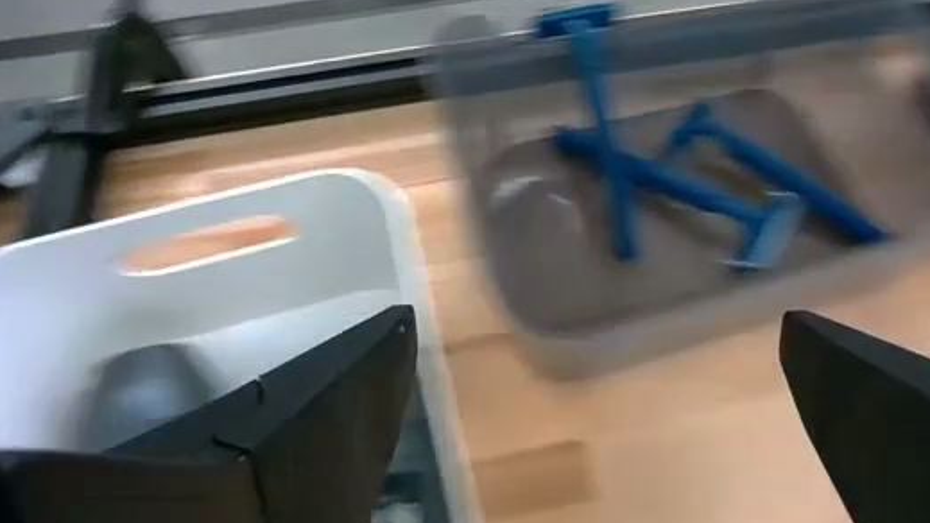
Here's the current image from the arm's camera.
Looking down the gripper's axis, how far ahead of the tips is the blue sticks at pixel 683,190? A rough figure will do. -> 16 centimeters.
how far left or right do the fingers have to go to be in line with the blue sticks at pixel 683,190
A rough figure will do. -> Right 5 centimeters.
